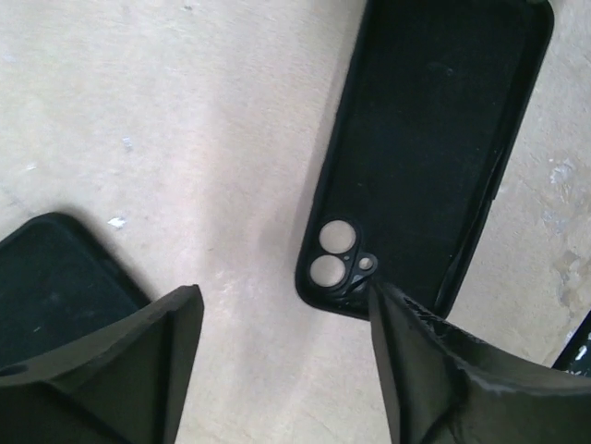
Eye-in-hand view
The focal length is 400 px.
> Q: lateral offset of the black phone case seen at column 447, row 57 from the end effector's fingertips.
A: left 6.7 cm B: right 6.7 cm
B
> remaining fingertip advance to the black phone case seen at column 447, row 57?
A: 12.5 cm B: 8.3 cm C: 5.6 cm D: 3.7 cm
B
